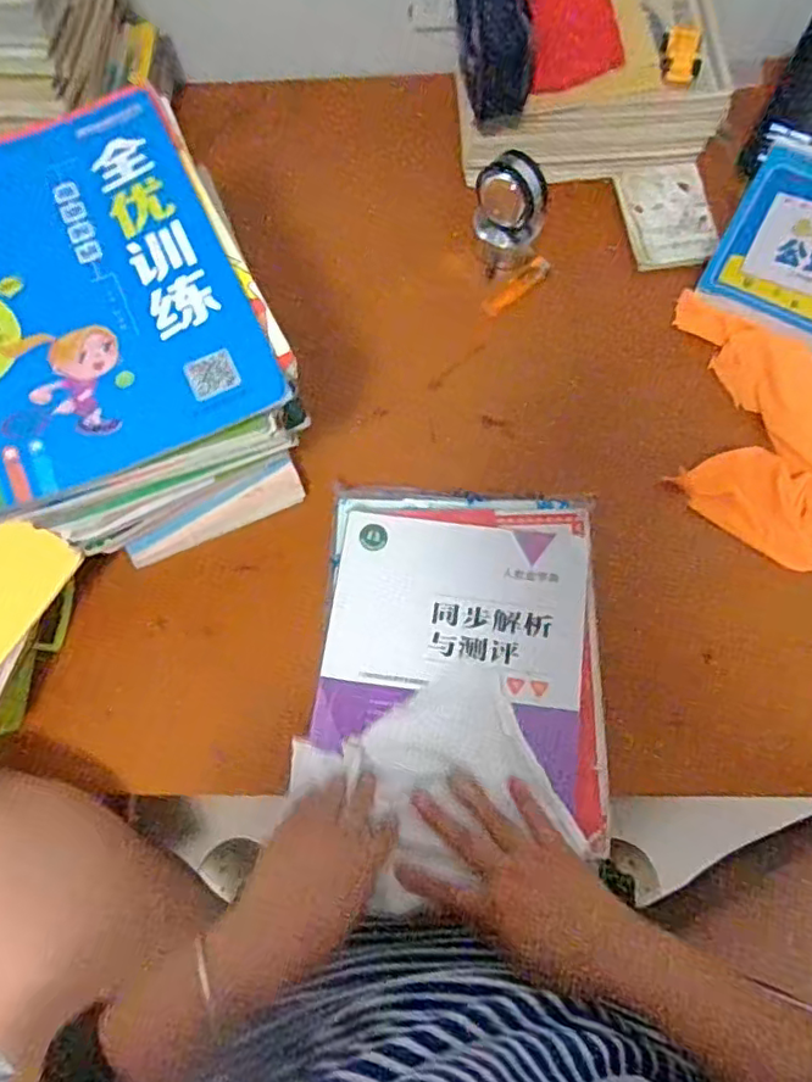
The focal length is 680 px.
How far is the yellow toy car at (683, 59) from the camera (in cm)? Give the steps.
Edges: (684, 25), (678, 86)
Physical span ~ 6.0 cm
Span in the image = sqrt((684 - 678)**2 + (86 - 25)**2) = 61 px
Distance from the camera = focal length * physical span / span in the image = 680 * 6.0 / 61 = 66.9 cm
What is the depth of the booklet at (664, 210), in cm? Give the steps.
Edges: (653, 166), (682, 268)
Physical span ~ 11.4 cm
Span in the image = sqrt((682 - 653)**2 + (268 - 166)**2) = 106 px
Distance from the camera = focal length * physical span / span in the image = 680 * 11.4 / 106 = 73.1 cm
